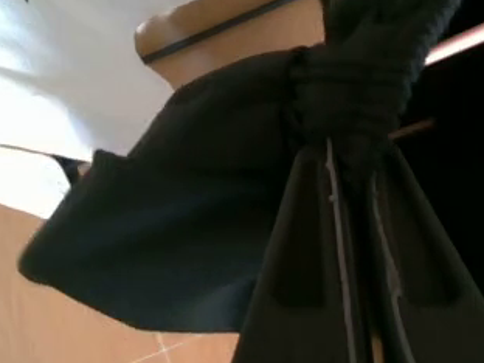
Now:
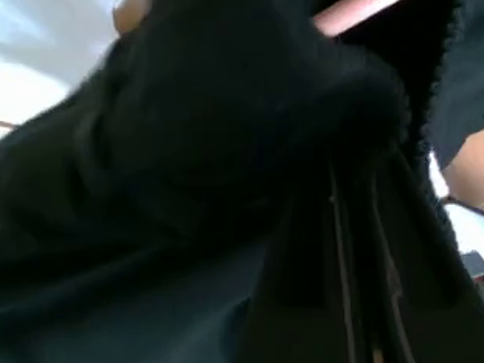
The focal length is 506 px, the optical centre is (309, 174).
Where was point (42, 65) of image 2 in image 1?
[74, 95]
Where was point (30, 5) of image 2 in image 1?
[61, 37]
